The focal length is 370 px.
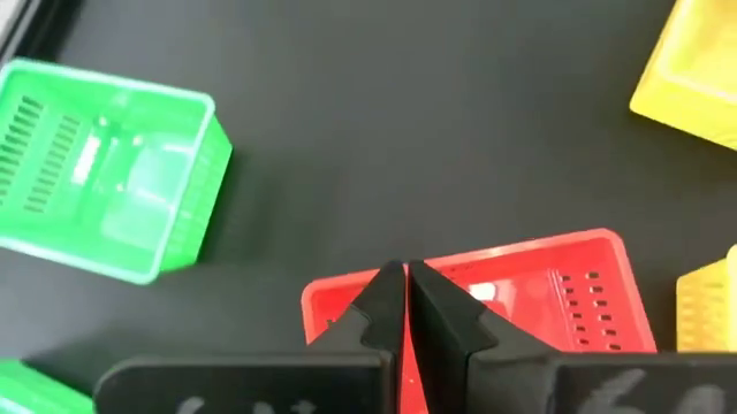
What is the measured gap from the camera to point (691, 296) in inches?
8.10

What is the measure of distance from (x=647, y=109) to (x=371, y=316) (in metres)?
0.262

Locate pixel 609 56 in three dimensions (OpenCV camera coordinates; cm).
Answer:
(16.8, -10.9, 26.1)

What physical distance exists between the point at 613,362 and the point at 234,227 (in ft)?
0.862

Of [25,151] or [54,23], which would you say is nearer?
[25,151]

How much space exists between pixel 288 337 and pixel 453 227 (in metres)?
0.133

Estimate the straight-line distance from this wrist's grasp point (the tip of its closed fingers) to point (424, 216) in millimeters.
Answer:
148

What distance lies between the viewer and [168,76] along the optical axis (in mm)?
297

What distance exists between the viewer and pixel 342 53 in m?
0.284

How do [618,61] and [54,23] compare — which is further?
[54,23]

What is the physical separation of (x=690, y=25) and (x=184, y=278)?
39.7cm

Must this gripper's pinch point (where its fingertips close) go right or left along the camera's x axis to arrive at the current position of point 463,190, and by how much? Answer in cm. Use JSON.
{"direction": "right", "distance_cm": 5.2}

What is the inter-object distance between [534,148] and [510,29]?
9.4 centimetres

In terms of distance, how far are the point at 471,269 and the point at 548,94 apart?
15.1cm

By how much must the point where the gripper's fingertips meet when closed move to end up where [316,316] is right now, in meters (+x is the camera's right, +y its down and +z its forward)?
(-0.038, 0.033, 0.074)

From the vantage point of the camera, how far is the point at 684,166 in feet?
0.793

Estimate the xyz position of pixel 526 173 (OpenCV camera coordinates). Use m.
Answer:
(0.105, -0.026, 0.252)

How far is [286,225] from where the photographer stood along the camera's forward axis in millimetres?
264

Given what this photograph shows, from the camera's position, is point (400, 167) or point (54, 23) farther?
point (54, 23)

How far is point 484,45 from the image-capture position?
0.273 meters

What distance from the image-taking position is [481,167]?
25.6cm

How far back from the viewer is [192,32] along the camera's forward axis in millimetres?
302

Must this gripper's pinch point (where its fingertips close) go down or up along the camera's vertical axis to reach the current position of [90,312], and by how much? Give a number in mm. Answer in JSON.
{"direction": "down", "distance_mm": 55}

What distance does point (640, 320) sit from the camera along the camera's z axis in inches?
6.32

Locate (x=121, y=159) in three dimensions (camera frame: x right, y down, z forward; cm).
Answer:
(-19.5, -4.0, 28.7)
